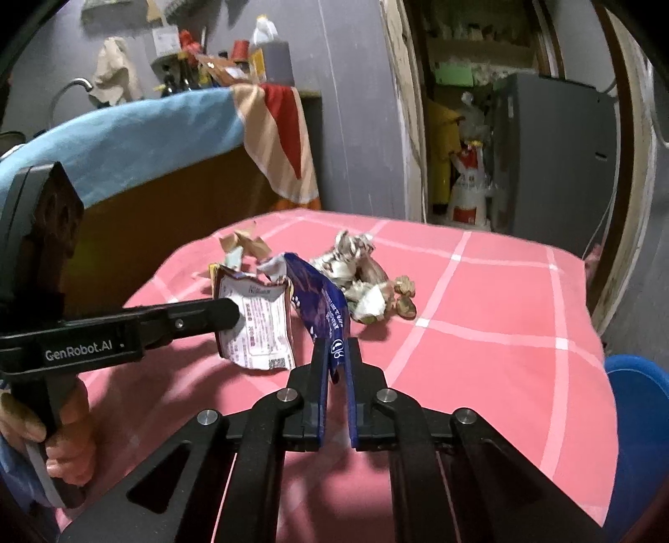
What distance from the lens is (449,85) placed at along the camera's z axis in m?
1.148

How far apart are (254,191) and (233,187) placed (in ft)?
0.171

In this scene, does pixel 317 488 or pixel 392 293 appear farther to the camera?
pixel 392 293

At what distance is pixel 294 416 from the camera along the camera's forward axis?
70 millimetres

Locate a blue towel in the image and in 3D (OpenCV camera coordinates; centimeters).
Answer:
(138, 138), at (-24.6, -17.9, 22.0)

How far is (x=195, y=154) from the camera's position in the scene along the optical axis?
0.313 m

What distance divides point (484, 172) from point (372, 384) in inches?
61.89

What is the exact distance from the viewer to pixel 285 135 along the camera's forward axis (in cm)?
47.2

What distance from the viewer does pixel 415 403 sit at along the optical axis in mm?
73

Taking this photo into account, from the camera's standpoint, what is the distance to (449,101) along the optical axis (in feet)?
3.967

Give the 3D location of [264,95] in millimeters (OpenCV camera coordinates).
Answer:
(-130, -352, 391)

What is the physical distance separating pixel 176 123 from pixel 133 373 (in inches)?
12.64

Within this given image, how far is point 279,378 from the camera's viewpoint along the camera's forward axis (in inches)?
5.85

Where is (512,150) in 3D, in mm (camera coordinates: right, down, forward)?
(718, -511, 737)

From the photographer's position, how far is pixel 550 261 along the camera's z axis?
186mm

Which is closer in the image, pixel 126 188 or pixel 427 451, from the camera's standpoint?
pixel 427 451

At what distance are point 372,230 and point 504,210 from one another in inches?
39.99

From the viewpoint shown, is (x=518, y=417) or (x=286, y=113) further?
(x=286, y=113)
